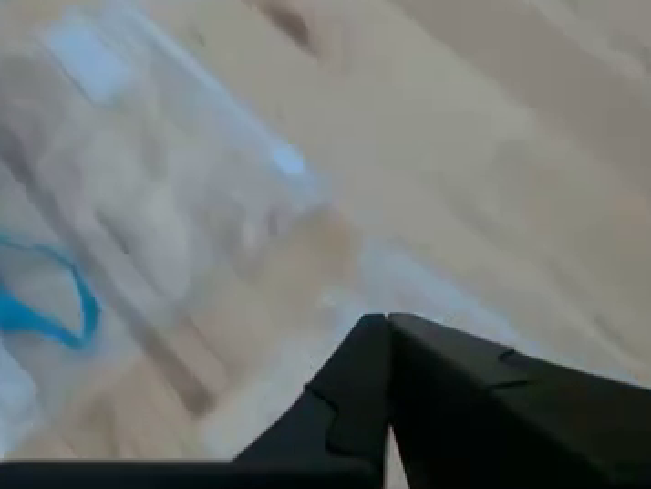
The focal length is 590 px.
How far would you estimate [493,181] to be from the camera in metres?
0.229

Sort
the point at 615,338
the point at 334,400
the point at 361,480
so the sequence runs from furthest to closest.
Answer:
the point at 615,338
the point at 334,400
the point at 361,480

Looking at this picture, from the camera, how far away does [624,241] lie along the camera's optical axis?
0.216 meters

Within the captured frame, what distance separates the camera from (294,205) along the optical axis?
234 mm

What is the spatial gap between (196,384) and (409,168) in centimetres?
11.5

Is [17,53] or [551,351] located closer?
[551,351]

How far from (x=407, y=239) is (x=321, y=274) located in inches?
1.38

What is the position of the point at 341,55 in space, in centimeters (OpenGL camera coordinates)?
(0.7, 8.3, -25.8)

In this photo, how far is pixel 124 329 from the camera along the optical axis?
22.2 cm

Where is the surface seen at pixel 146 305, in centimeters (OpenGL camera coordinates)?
(-6.8, -2.3, -22.4)

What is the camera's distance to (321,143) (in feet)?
0.798

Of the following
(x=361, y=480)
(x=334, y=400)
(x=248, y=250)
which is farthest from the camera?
(x=248, y=250)

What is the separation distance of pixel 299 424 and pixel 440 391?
0.021 m

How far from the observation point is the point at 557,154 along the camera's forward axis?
0.231m

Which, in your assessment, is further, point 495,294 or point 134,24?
point 134,24

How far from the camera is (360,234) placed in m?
0.227

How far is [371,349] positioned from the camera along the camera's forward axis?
3.41 inches

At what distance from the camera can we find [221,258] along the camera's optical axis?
0.229m

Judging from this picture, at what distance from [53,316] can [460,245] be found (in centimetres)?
15.7

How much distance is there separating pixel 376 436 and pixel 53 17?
0.952 feet

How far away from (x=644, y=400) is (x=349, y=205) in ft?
0.571

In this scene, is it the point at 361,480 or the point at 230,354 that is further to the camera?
the point at 230,354

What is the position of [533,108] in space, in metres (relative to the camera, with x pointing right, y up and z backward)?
(0.085, 0.055, -0.239)
